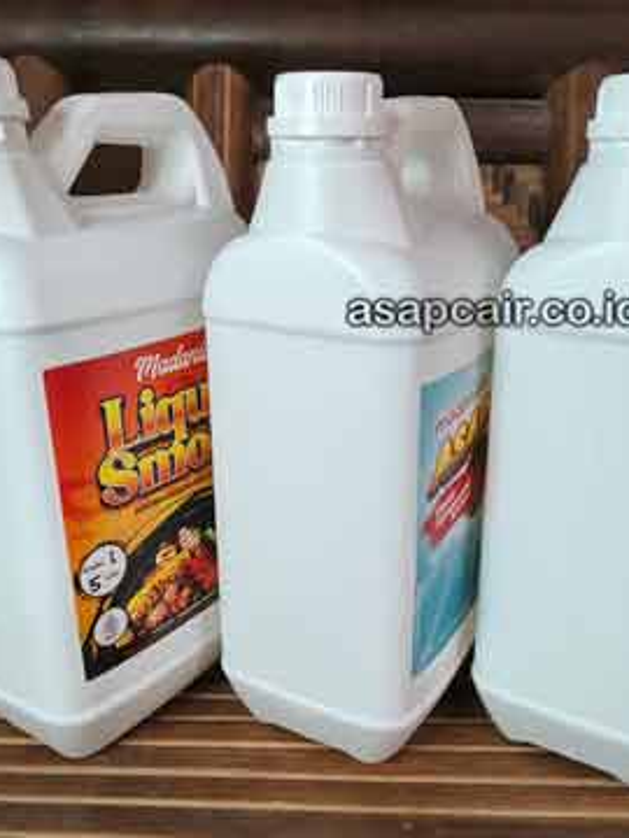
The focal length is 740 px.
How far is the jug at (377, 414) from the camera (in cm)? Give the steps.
Edges: (377, 75), (310, 740)
Actual size ≈ 36.1 cm
Size in the image = sqrt((377 - 310)^2 + (740 - 75)^2) = 668 px
Depth = focal length * actual size / size in the image = 740 * 36.1 / 668 = 40.0 cm
